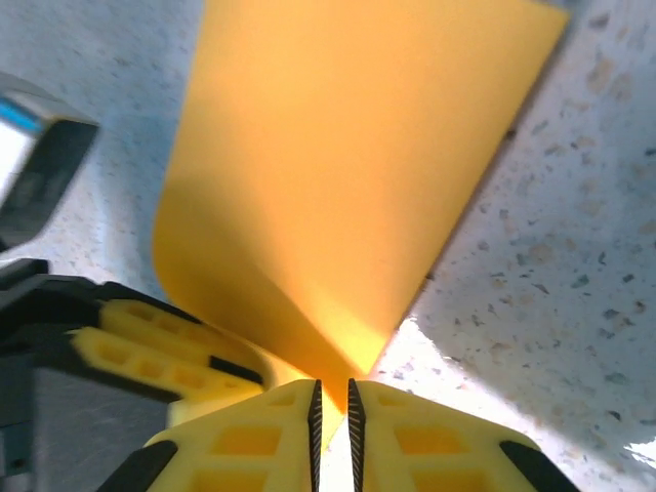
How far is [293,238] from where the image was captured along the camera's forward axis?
0.124m

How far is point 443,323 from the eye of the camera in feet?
0.328

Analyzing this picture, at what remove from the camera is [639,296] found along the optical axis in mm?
74

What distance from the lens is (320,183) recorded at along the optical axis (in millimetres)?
113

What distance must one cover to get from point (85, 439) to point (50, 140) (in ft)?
0.256

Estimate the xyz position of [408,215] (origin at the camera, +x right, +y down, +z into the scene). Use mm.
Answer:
(19, -8, 99)

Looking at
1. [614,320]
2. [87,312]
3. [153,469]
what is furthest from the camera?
[87,312]

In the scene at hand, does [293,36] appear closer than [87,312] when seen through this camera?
Yes

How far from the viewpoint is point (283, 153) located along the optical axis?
0.119 metres

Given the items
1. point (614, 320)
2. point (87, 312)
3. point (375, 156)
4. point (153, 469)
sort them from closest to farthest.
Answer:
point (153, 469) → point (614, 320) → point (375, 156) → point (87, 312)

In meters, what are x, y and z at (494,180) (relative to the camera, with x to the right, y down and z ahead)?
(0.035, -0.015, 0.085)

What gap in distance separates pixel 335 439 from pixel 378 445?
80mm

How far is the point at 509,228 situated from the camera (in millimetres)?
85

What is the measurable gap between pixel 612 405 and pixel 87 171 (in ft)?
0.762

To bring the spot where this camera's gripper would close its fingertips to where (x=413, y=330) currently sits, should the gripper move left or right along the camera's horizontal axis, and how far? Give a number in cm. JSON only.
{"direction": "right", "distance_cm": 2.1}

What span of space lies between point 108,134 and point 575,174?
18.7 cm

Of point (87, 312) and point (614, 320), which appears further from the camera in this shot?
point (87, 312)

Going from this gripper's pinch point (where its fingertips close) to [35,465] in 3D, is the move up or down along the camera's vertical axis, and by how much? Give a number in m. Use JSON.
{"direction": "down", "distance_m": 0.021}

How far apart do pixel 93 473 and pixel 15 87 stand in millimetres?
100

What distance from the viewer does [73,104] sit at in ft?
0.647

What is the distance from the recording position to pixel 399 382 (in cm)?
11.3

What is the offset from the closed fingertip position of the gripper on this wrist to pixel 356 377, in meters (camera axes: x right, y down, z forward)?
(0.007, 0.004, 0.028)

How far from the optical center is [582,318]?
0.263 ft

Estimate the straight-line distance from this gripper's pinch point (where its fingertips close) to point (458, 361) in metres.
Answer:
0.032

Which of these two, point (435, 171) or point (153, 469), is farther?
point (435, 171)

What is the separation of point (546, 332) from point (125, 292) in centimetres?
14.2

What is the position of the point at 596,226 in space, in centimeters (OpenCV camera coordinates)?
(5.0, -0.5, 7.5)
